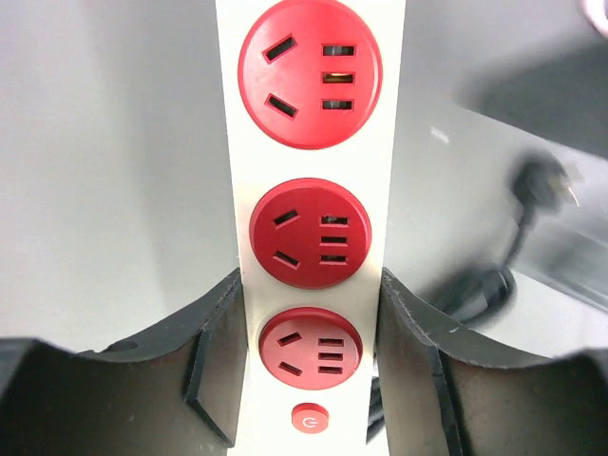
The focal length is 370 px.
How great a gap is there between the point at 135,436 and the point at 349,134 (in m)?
0.078

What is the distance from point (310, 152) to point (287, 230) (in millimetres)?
23

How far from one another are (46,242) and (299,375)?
0.539 feet

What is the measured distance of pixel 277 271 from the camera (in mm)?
112

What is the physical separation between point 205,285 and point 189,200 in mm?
54

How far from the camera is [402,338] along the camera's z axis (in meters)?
0.087

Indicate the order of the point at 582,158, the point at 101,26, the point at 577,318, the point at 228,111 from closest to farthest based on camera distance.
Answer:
the point at 228,111
the point at 101,26
the point at 582,158
the point at 577,318

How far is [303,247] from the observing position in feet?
0.357

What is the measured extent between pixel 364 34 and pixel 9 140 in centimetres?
19.2

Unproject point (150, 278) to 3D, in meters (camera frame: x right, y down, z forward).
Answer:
(-0.095, 0.030, 0.221)

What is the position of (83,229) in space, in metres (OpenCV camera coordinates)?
(-0.126, 0.000, 0.205)

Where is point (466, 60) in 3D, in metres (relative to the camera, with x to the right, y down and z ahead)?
(0.107, -0.114, 0.249)

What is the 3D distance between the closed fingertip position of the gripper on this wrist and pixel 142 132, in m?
0.128

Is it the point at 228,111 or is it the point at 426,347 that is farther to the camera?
the point at 228,111

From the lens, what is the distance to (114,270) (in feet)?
0.703

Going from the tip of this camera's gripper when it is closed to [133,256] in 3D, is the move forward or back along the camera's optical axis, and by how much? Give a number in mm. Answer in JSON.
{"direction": "forward", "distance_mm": 66}

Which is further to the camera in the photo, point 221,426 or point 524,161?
point 524,161

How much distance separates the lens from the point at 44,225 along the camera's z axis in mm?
199

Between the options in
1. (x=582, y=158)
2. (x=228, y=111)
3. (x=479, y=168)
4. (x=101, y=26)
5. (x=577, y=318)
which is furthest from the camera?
(x=577, y=318)

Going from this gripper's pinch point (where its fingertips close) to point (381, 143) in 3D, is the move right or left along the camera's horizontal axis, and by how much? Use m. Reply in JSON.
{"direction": "right", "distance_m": 0.018}

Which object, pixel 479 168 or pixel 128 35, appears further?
pixel 479 168

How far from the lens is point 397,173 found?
0.831 ft

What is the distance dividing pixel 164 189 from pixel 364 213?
147 millimetres

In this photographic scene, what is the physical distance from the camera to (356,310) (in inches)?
4.74

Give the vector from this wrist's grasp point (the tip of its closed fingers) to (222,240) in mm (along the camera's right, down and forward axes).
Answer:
(-54, -12, 79)

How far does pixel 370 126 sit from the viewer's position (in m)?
0.097

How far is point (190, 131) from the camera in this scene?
0.687 feet
